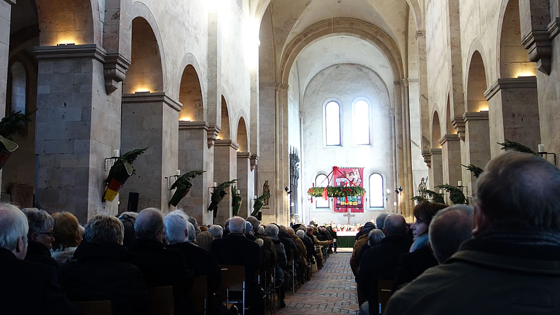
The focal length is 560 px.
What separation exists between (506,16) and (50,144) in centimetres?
802

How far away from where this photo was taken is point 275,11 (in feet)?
85.6

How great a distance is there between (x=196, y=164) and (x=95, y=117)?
5578mm

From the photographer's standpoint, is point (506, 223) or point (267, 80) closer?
point (506, 223)

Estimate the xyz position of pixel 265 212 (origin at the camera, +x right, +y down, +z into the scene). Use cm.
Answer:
(-65, 251, 2553)

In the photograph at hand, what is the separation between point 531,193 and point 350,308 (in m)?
7.36

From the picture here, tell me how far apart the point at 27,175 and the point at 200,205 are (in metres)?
5.88

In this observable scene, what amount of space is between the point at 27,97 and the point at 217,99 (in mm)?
5891

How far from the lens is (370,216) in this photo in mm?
35070

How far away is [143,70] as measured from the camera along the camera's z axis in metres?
11.1

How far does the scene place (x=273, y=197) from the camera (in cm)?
2596

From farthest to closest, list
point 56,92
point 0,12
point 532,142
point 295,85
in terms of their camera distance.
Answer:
1. point 295,85
2. point 532,142
3. point 56,92
4. point 0,12

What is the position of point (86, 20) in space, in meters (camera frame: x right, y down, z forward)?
(-2.95, -2.10, 8.46)

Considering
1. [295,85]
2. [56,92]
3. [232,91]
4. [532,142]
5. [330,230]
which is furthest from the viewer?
[295,85]

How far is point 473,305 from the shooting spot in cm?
120

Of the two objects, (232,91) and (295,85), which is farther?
(295,85)

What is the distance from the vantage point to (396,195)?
32.2 meters

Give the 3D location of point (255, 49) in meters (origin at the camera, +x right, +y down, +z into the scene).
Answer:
(-0.94, -4.15, 21.62)

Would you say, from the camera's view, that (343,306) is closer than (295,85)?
Yes

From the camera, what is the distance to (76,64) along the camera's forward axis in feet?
27.3

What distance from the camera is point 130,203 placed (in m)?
9.72

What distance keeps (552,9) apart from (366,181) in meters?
28.2

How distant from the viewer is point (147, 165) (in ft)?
35.8
